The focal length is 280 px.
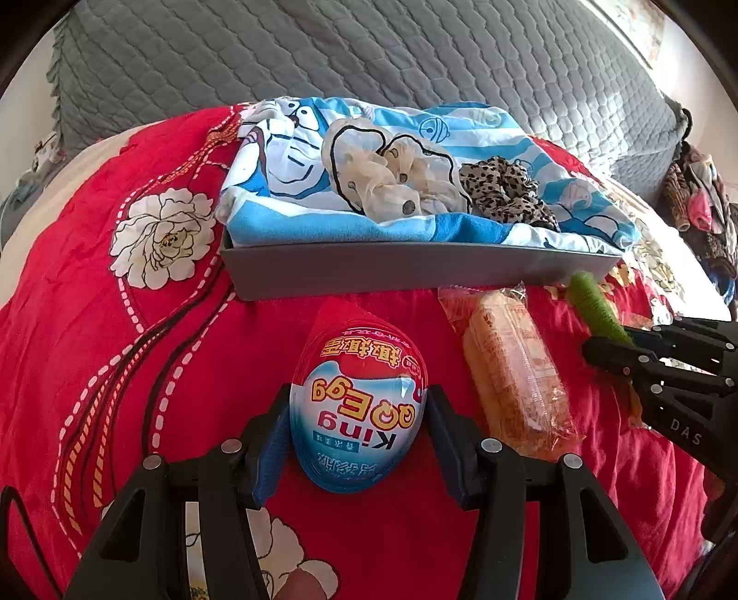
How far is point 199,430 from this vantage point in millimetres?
104

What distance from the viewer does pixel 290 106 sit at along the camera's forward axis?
0.23m

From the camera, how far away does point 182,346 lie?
124 mm

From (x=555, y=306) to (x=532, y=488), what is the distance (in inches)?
5.96

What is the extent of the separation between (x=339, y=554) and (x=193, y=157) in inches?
12.98

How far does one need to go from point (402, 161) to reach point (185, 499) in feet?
0.70

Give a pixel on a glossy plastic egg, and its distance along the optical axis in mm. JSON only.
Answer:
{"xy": [358, 406], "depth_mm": 85}

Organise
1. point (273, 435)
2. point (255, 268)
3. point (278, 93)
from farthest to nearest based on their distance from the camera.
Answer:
1. point (278, 93)
2. point (255, 268)
3. point (273, 435)

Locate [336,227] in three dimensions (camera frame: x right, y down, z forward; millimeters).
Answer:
(-12, -38, 119)

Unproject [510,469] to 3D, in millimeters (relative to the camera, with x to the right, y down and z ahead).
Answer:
(41, 43, 64)

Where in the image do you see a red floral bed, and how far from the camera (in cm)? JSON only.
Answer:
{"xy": [139, 369], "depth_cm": 10.6}

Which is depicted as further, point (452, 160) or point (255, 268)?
point (452, 160)

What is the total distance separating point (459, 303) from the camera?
151 millimetres

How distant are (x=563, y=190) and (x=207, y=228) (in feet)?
1.04

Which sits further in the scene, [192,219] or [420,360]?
[192,219]

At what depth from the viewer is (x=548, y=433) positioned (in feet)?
0.32

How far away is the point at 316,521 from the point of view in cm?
9.3

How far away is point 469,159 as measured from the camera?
0.27 metres

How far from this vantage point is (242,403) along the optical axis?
0.12m
